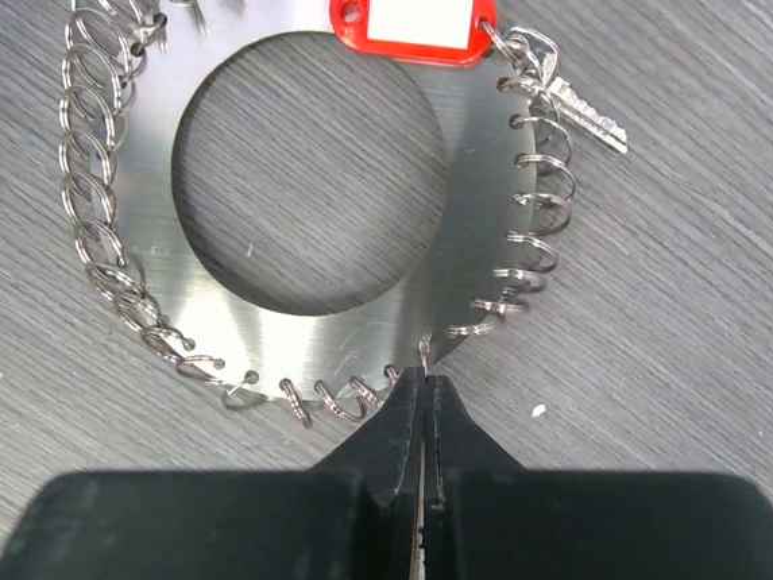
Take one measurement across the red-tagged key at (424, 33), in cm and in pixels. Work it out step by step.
True size ~ 4.5 cm
Endpoints: (335, 33), (487, 33)
Size in the image = 487 - 335 = 152 px
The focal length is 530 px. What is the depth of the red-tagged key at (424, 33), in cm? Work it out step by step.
Distance from the camera = focal length * true size / size in the image = 530 * 4.5 / 152 = 15.7 cm
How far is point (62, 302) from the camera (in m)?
0.179
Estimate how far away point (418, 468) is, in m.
0.083
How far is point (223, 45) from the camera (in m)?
0.161
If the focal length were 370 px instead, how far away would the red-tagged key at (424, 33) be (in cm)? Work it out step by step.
Distance from the camera = focal length * true size / size in the image = 370 * 4.5 / 152 = 11.0 cm
